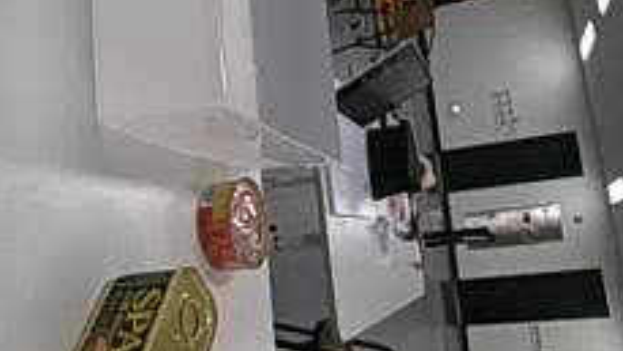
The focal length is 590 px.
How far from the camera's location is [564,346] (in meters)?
6.900

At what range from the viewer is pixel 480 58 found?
682.3cm

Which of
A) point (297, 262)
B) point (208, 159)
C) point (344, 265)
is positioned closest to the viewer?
point (208, 159)

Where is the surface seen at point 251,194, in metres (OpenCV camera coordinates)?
(-0.050, 0.015, 0.491)

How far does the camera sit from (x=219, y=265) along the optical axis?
1.518 feet

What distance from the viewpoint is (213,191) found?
0.471 metres

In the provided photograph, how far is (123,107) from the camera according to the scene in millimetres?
343

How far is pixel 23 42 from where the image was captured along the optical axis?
29.6 cm

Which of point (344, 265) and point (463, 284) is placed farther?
point (463, 284)

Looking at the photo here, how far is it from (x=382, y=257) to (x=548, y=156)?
5724 mm

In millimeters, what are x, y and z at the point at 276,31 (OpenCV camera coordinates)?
(-38, -151, 609)

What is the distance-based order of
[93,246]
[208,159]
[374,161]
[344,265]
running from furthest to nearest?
[374,161] > [344,265] > [208,159] > [93,246]

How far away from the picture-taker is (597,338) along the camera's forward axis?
22.394 feet

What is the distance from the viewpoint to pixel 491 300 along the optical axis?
23.011 feet

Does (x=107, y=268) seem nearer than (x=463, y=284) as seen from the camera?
Yes

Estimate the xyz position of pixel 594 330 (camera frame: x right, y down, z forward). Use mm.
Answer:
(3189, 1745, 6824)

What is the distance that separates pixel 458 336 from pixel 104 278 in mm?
7186

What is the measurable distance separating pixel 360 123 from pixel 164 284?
3.988 ft

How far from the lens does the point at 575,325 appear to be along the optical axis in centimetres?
685.9

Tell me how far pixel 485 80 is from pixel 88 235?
6.938m

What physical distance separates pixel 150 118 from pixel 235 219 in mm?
139

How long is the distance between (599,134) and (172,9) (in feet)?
23.127

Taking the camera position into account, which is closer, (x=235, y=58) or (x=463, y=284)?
(x=235, y=58)
